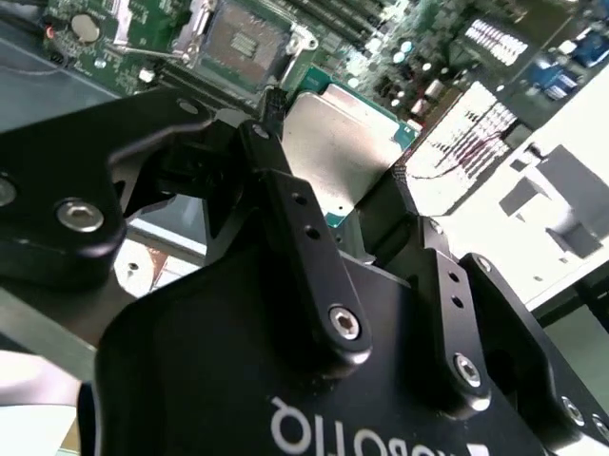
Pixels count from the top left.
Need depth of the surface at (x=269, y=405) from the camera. 5.9 centimetres
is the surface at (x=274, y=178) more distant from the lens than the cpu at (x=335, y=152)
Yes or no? no
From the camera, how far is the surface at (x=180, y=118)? 10.1 centimetres
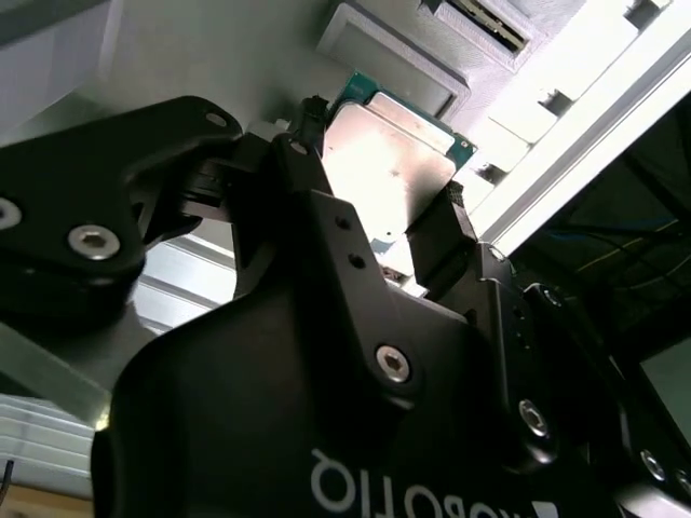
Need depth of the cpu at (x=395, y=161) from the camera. 14.4 centimetres
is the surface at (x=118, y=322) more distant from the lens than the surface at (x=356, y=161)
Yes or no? no
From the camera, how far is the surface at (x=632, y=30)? 15.9 centimetres
